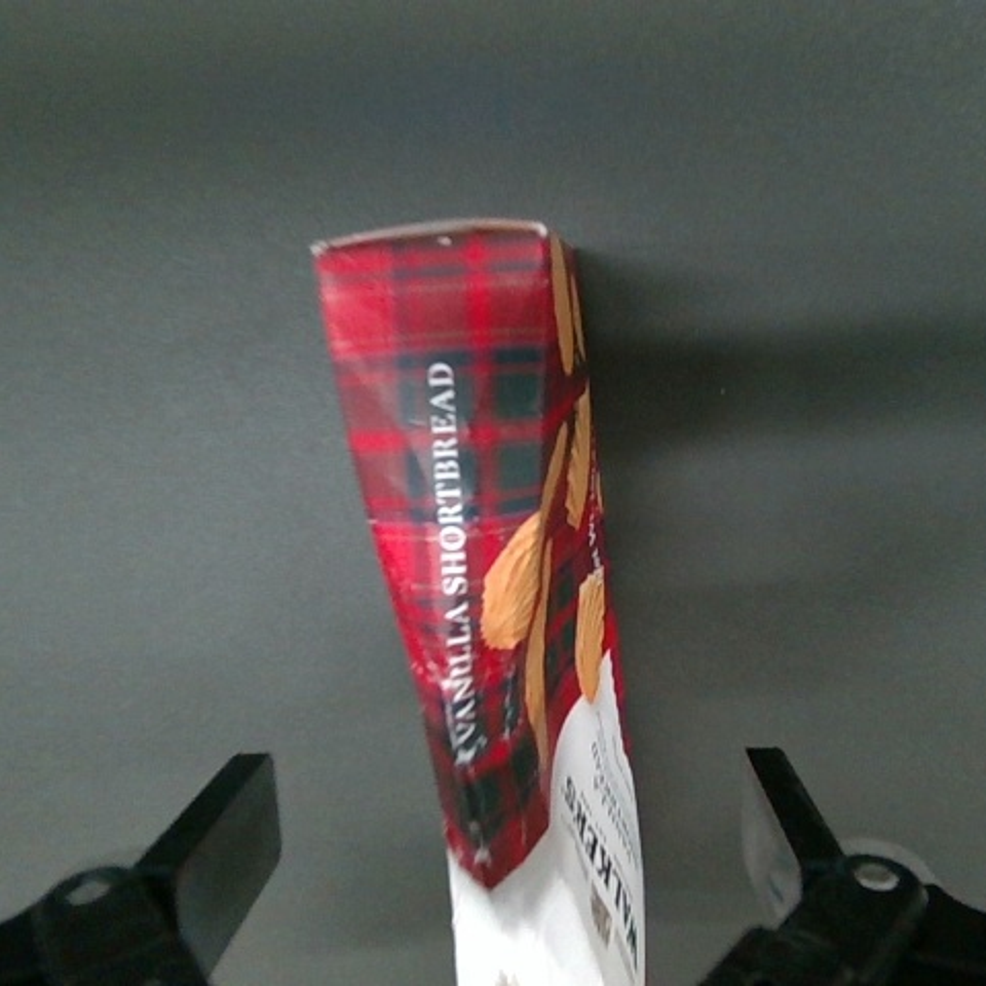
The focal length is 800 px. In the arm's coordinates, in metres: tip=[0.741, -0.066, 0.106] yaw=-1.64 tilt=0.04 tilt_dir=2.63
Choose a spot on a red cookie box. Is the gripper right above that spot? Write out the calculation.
Red cookie box: at (465, 452)
Spot straight below the gripper: (503, 758)
Offset right in the image ≈ -0.003 m
Offset up in the image ≈ 0.066 m
Image right, in the arm's axes = (cos(yaw), sin(yaw)) = (cos(-1.64), sin(-1.64)) = (-0.069, -0.998)
Image up, in the arm's axes = (-sin(yaw), cos(yaw)) = (0.998, -0.069)
Move = offset right × image right + offset up × image up = -0.003 × (-0.069, -0.998) + 0.066 × (0.998, -0.069) = (0.066, -0.002) m
Goal = tip + move = (0.741, -0.066) + (0.066, -0.002) = (0.807, -0.068) m
Distance to move = √(0.066² + (-0.002)²) = 0.066 m
Lined up (within 0.02 m)? 0.066 ≥ 0.02, so no
